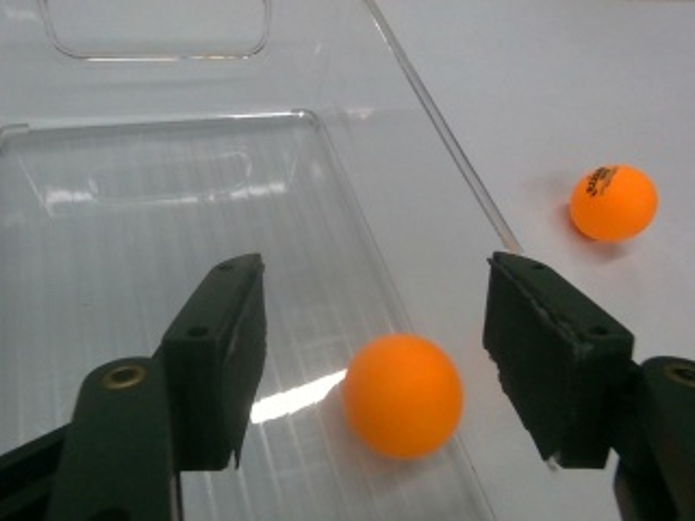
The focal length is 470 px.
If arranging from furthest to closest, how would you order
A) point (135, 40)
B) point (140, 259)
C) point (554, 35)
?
1. point (554, 35)
2. point (135, 40)
3. point (140, 259)

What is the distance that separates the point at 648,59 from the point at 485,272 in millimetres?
295

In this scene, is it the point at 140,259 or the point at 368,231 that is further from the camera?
the point at 368,231

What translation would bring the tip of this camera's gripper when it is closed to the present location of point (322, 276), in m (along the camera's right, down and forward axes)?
(-0.016, 0.000, 0.092)

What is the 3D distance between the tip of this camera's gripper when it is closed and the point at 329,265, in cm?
9.7

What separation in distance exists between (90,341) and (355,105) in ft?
0.608

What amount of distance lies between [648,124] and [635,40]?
0.375ft

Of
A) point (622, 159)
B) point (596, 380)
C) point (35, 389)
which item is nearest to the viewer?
point (596, 380)

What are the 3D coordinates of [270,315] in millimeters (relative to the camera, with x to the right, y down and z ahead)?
(-31, 22, 190)

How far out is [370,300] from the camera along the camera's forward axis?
0.677 ft

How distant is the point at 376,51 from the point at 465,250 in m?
0.151

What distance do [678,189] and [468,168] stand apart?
152 mm

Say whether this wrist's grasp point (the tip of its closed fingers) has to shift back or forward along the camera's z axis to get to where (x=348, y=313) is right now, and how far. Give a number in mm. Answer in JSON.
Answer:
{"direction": "forward", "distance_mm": 86}

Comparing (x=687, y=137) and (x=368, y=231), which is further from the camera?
(x=687, y=137)

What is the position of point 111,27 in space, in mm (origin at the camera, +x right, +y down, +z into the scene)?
(-129, -128, 252)

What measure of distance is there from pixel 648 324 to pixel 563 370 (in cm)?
21.8

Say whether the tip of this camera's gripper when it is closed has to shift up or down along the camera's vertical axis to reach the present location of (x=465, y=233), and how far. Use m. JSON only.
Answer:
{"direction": "up", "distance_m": 0.021}

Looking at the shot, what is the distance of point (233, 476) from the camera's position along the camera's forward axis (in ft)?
0.517

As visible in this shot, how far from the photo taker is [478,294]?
0.224 meters

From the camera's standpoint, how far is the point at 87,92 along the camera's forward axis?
0.735 ft

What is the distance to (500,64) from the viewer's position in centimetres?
33.2

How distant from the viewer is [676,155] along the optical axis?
0.330m

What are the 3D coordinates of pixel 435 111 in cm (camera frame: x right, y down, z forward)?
(5.3, -9.0, 28.6)

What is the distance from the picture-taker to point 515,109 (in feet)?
1.014

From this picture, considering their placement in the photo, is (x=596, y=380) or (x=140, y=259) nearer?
(x=596, y=380)

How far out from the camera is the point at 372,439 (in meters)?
0.159

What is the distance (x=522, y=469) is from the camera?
18.6cm
